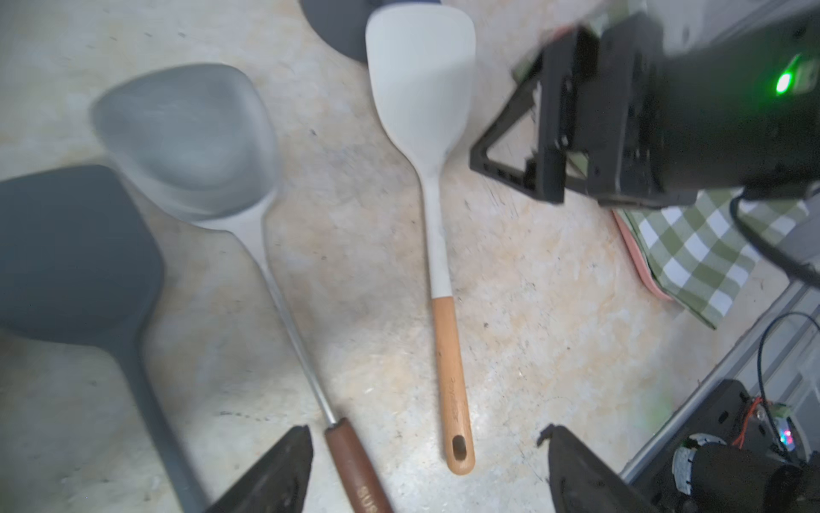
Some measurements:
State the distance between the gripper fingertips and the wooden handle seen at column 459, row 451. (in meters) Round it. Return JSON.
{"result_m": 0.14}
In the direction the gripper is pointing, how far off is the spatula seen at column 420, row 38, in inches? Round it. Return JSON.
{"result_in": 10}
